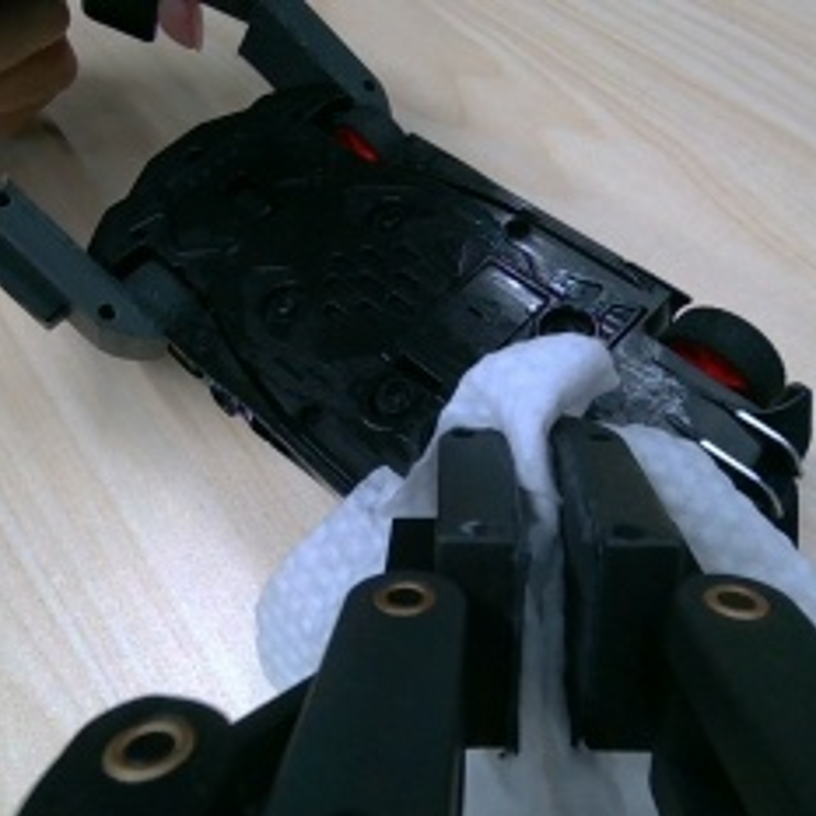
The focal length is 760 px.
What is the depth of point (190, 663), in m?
0.144
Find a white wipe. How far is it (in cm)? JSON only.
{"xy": [555, 793], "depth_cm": 8.3}
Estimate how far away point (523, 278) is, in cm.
14.1
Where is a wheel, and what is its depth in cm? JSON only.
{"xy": [709, 337], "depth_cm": 11.7}
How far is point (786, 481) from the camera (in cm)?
10.3
